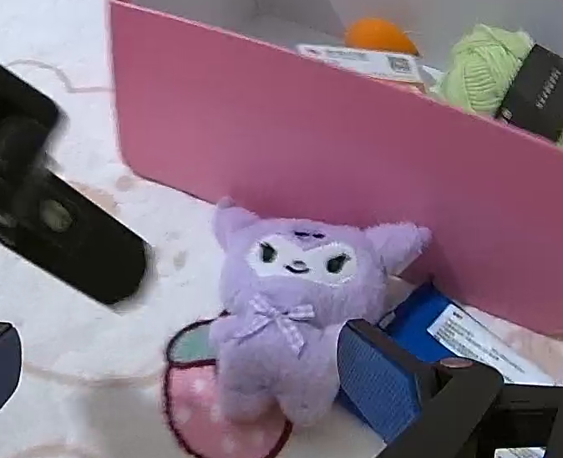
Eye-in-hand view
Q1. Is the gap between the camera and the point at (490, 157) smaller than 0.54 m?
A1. Yes.

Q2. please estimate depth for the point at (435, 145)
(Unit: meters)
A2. 0.253

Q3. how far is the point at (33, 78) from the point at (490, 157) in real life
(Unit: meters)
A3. 0.305

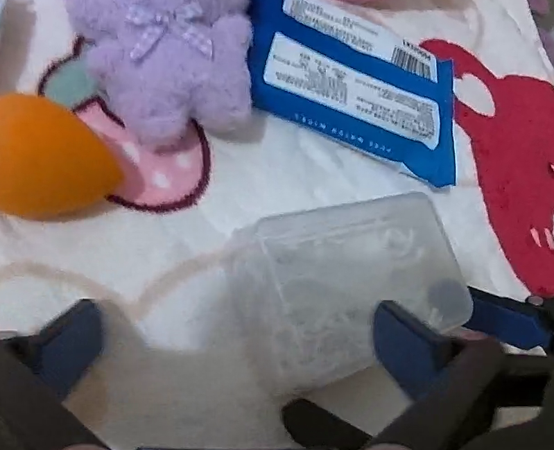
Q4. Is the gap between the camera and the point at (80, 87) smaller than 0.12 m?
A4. No.

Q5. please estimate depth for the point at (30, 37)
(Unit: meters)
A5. 0.183

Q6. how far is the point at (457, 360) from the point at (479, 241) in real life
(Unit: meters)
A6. 0.180

